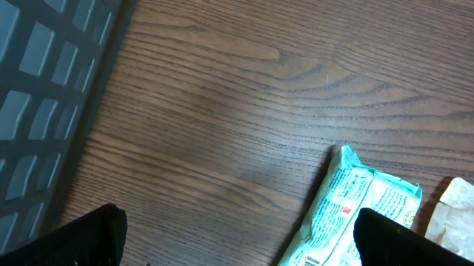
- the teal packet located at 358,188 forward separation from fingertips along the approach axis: 7.4 cm
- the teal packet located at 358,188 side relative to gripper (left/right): Right
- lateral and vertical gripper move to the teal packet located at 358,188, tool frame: Right 9.2 cm, then down 4.5 cm
